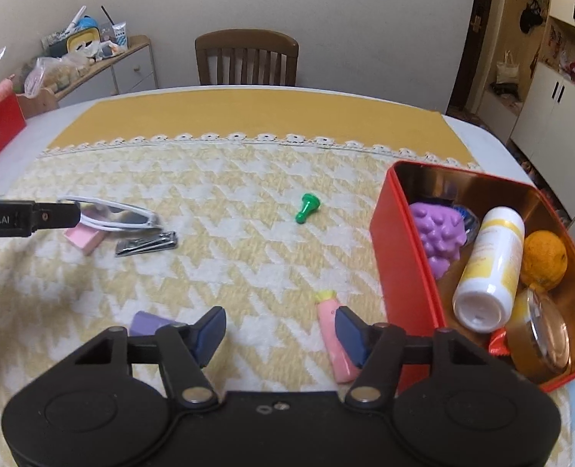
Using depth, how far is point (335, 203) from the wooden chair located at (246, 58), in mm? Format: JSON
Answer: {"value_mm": 950}
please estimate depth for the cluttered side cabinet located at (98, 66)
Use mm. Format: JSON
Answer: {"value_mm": 658}
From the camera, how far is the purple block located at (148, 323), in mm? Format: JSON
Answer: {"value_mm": 158}
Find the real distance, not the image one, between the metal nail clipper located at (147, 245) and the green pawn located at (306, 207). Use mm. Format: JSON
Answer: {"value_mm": 137}
